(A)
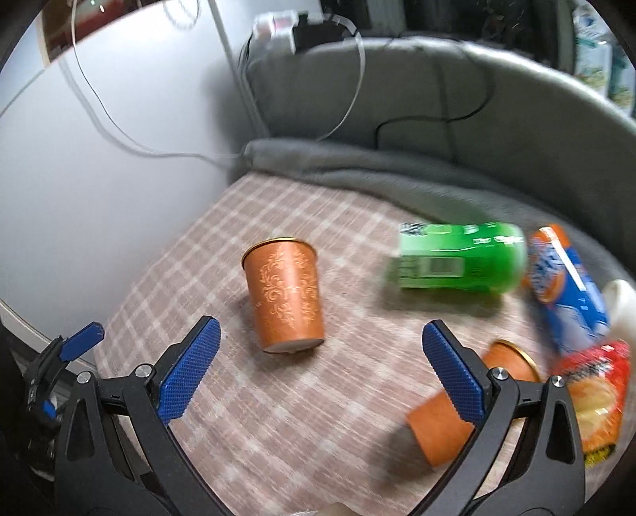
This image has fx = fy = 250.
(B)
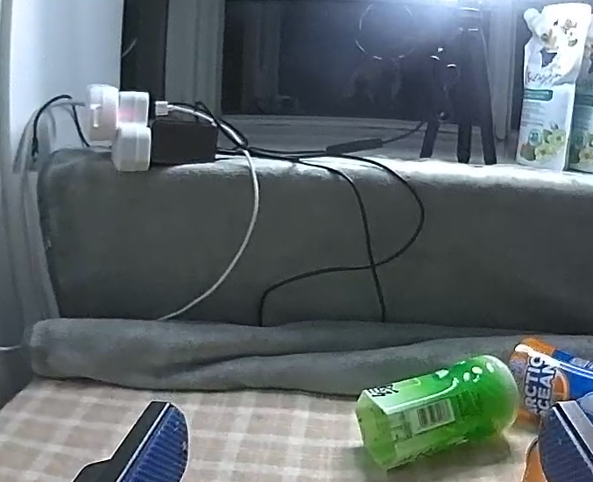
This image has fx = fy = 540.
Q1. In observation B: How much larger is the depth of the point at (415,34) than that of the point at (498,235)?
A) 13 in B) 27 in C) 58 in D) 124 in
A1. B

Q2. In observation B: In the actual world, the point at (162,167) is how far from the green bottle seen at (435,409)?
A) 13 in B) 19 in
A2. A

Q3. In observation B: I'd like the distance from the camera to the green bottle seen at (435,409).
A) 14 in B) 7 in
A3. A

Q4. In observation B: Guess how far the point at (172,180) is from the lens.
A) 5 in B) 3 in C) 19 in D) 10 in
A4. C

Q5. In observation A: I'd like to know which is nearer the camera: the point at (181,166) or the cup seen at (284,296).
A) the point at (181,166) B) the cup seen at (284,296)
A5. B

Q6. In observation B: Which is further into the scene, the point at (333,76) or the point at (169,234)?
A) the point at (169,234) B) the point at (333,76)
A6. B

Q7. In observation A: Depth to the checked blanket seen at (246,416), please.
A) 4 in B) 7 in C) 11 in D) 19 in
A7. B

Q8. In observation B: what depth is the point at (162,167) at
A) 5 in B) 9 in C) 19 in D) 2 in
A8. C

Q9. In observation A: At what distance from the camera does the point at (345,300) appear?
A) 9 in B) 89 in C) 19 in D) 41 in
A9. A

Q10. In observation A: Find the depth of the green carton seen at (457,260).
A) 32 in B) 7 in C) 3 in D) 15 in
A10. B

